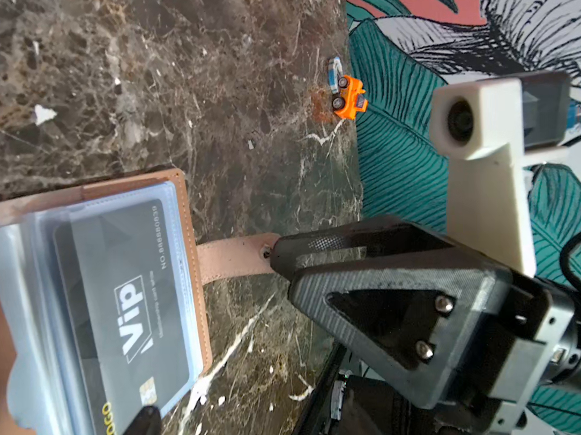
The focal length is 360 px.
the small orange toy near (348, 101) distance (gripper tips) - 0.39 m.
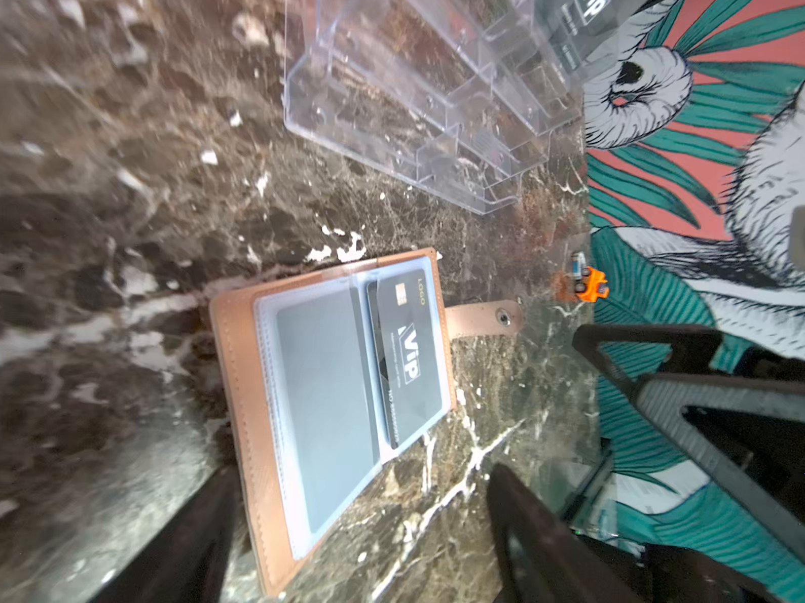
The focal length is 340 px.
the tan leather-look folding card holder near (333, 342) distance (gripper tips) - 0.07 m.
